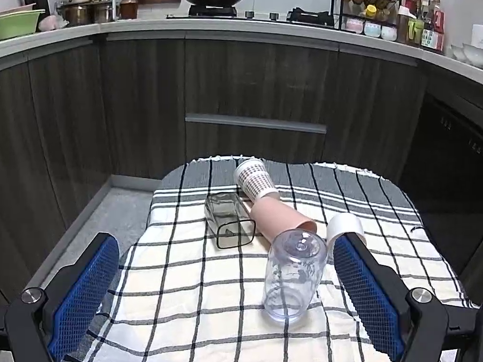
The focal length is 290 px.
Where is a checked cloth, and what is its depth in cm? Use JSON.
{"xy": [180, 353], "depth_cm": 29.4}
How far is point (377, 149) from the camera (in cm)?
117.4
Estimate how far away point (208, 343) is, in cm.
31.3
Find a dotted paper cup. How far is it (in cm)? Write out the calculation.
Pixel: (251, 177)
Edge pixels: (242, 189), (269, 175)
Size in pixels = sqrt((269 - 242)^2 + (189 - 175)^2) = 30 px
Actual size ≈ 6.1 cm
Distance from the camera = focal length * actual size / size in pixels = 290 * 6.1 / 30 = 59.0 cm
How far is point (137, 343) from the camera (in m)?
0.299
